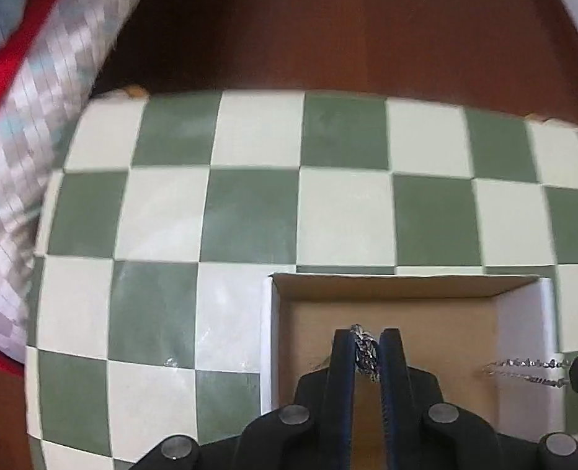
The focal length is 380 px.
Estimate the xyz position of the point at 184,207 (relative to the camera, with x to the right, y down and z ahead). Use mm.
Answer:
(-86, -22, 301)

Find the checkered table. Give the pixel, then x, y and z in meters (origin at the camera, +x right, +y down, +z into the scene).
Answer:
(248, 214), at (-0.032, -0.016, 0.298)

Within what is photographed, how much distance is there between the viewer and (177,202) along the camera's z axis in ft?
0.994

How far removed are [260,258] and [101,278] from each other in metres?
0.135

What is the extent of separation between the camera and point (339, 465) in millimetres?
64

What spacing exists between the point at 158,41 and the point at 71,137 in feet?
2.509

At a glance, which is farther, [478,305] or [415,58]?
[415,58]

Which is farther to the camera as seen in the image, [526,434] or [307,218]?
[307,218]

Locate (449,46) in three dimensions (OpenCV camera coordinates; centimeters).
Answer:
(43.2, -54.4, 91.6)

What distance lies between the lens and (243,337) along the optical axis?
0.271 m

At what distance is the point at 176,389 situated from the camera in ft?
0.853

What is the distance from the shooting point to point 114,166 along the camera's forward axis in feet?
1.033

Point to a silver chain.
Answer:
(365, 354)

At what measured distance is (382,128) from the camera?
1.045 ft

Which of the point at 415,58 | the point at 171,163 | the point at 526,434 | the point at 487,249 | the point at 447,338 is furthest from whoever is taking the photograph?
the point at 415,58

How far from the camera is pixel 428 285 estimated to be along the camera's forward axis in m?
0.228

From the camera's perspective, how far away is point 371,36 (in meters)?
0.921

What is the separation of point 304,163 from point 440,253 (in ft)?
0.435

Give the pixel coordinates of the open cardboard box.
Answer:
[278,315]

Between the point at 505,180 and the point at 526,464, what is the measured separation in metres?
0.306
